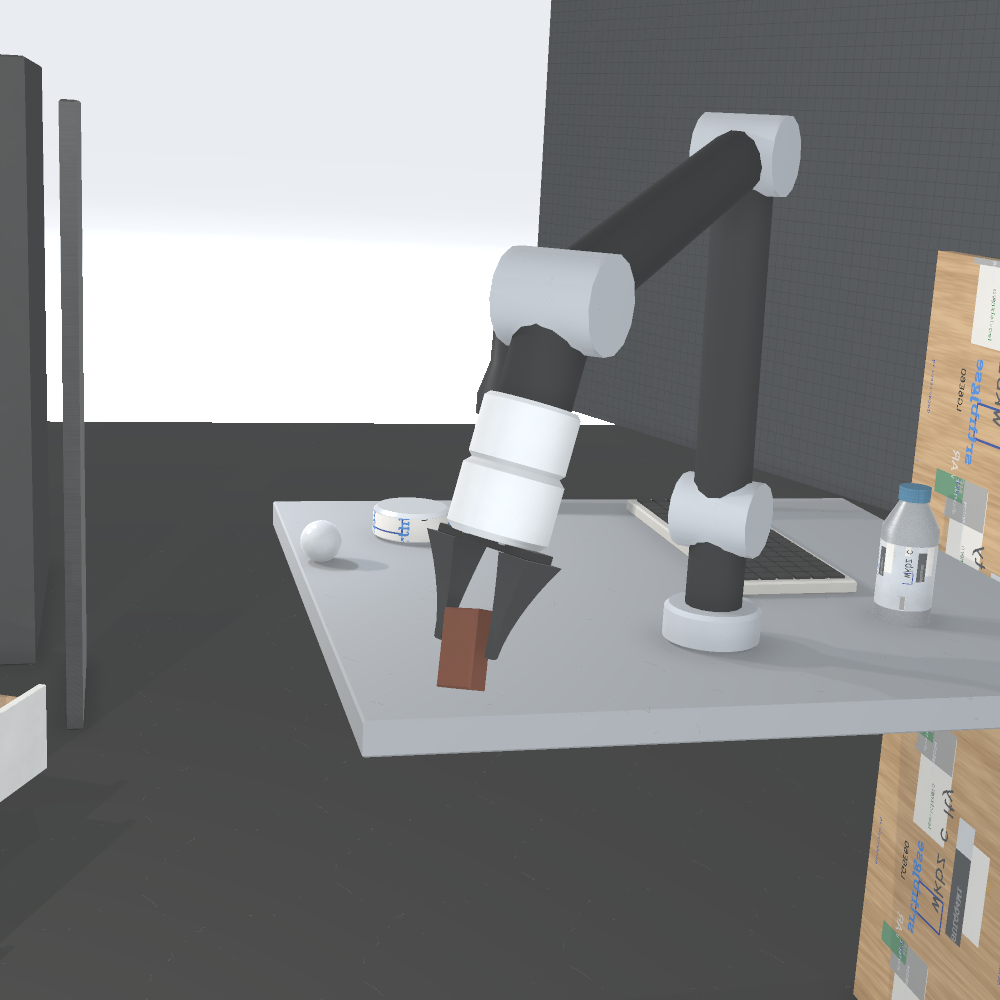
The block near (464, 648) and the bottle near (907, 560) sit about 0.62 metres from each other.
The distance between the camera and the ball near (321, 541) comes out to 1.60 metres.
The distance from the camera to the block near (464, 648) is 1.03 metres.
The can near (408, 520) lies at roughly 1.69 metres from the camera.
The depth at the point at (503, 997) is 2.19 metres.
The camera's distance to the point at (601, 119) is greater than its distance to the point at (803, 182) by 0.99 metres.
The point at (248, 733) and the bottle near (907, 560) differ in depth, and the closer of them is the bottle near (907, 560).
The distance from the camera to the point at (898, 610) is 1.50 metres.
